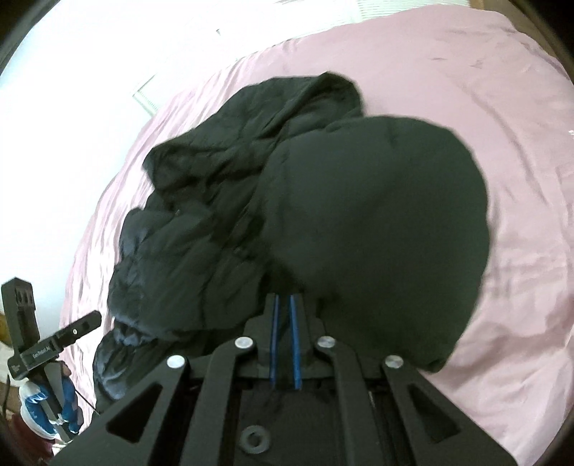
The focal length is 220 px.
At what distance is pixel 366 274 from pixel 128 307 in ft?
1.129

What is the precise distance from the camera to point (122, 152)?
1139 mm

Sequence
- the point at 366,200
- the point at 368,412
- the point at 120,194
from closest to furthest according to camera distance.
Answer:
the point at 368,412 < the point at 366,200 < the point at 120,194

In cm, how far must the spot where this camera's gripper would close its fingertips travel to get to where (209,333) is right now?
15.7

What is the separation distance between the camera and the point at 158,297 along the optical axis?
25.3 centimetres

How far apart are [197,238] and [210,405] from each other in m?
0.241

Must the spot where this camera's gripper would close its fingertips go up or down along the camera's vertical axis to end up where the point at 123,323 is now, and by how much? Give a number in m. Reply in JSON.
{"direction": "down", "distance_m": 0.108}

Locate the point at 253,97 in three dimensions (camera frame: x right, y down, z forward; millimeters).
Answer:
(-78, -352, 461)

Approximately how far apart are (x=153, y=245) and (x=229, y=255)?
0.131 metres

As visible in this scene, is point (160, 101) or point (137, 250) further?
point (160, 101)

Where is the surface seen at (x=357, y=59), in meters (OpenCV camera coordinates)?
(0.202, -0.505, 0.440)

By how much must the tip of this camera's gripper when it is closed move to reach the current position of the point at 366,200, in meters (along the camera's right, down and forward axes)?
(0.064, -0.068, 0.038)

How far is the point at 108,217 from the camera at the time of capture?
2.034 ft

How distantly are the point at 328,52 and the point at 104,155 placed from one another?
4.646 feet

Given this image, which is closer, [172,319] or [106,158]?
[172,319]

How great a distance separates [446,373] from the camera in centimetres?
14.7

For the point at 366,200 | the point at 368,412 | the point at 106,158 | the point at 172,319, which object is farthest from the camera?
the point at 106,158

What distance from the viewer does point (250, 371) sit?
7.3 cm

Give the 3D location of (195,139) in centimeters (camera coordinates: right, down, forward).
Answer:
(-19.2, -21.6, 41.5)

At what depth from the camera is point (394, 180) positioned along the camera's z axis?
15.9cm

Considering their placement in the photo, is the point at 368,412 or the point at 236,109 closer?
the point at 368,412

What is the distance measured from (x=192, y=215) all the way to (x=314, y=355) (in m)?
0.260

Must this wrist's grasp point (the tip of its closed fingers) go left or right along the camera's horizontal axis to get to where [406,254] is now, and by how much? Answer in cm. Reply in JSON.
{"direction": "right", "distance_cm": 9.1}

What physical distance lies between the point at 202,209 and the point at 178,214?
43 millimetres

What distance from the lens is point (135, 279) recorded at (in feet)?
0.948

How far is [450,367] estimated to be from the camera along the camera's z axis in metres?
0.147

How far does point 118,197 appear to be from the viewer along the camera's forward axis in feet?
2.128
